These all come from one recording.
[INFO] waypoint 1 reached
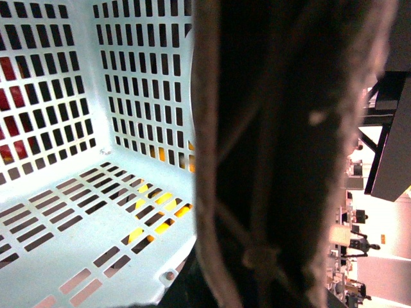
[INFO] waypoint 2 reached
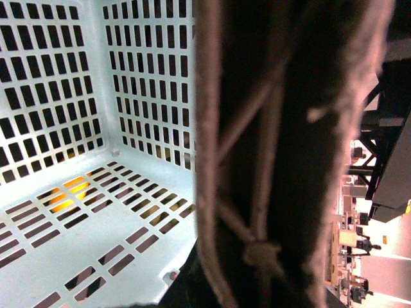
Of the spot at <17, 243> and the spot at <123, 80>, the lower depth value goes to the spot at <17, 243>.
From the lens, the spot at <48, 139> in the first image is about 28.5 cm away.
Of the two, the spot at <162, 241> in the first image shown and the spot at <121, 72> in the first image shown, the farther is the spot at <121, 72> in the first image shown.
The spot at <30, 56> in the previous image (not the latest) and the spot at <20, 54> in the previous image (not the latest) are 0.8 cm apart.
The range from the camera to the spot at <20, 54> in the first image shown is 24.0 cm.
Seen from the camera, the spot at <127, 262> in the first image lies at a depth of 22.2 cm.
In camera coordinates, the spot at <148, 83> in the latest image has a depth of 28.2 cm.
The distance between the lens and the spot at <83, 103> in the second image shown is 30.7 cm.
